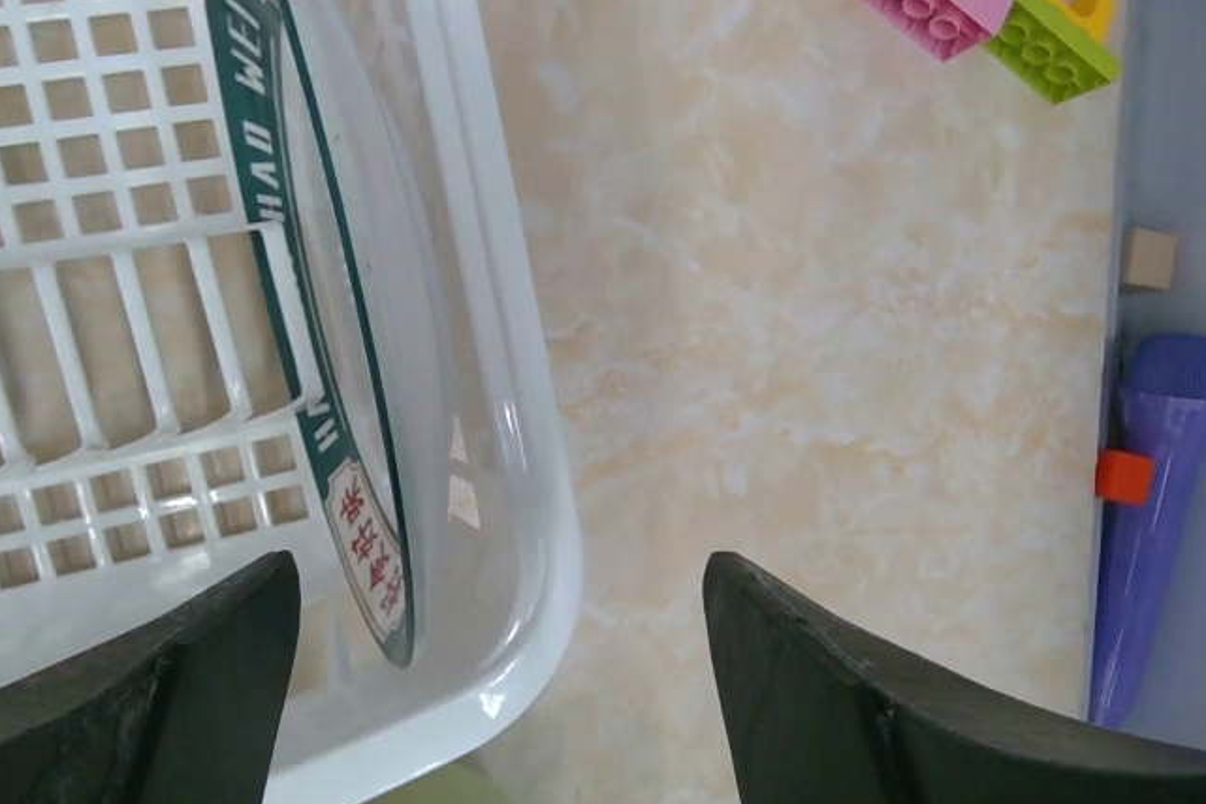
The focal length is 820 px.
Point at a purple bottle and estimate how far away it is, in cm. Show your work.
Location: (1156, 505)
Opposite edges: (1091, 673), (1195, 334)
Size in the image = sqrt((1195 - 1091)^2 + (673 - 334)^2) = 355 px
Actual size: about 18.9 cm
Distance from the camera = focal length * actual size / size in the image = 820 * 18.9 / 355 = 43.7 cm
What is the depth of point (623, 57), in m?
0.35
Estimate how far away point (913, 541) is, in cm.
40.0
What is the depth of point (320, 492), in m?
0.30
